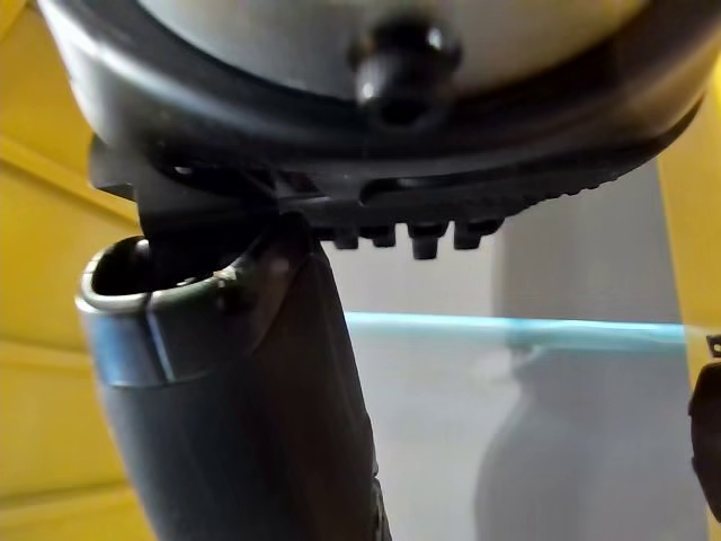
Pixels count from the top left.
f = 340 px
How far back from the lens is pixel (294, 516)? The depth is 2.8 inches.
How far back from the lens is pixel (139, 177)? The depth is 2.6 inches.
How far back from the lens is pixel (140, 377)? The depth is 2.1 inches.
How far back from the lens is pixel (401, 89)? The depth is 2.1 inches.
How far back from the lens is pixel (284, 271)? The depth is 2.6 inches.
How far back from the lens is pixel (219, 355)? The depth is 2.1 inches.
